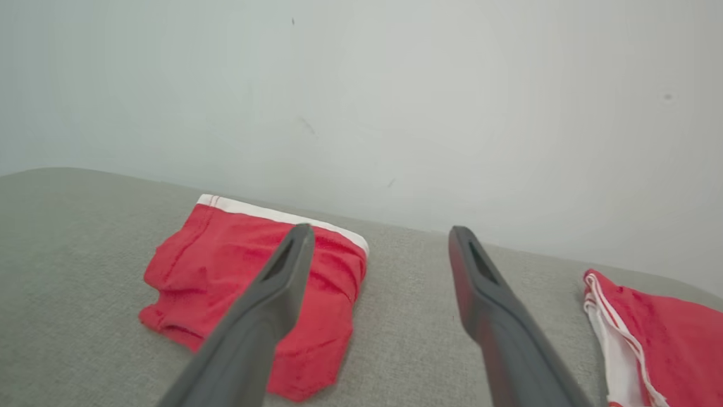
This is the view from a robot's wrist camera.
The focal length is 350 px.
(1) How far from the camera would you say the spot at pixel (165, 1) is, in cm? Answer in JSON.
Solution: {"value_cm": 58.7}
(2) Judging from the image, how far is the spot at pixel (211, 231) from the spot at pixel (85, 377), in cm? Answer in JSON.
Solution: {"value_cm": 12.1}
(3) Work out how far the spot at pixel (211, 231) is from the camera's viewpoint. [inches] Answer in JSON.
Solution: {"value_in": 11.5}
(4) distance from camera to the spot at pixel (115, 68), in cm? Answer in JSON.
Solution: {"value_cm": 67.7}
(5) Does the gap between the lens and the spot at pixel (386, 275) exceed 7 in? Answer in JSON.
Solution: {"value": true}
